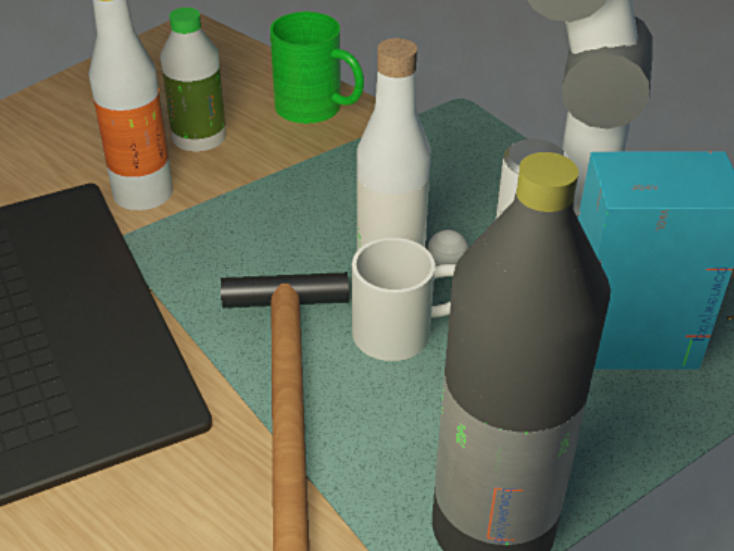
Q: Depth reading at the mug near (309,67) (centimeters)? Digits only.
A: 106.9
Q: If I'm looking through this camera, how far away is the bottle near (127,100) (centimeters)? Digits only.
A: 91.8
Q: Where along the depth axis is the spot at (394,323), counting from the camera (centimeters)? Digits only.
A: 82.1
Q: distance the spot at (394,323) and the bottle near (127,100)
[centimeters] Digits only.
A: 32.2
Q: As seen in the photo, which lies farther from the camera: the spot at (675,320) or the spot at (487,500)?
A: spot at (675,320)
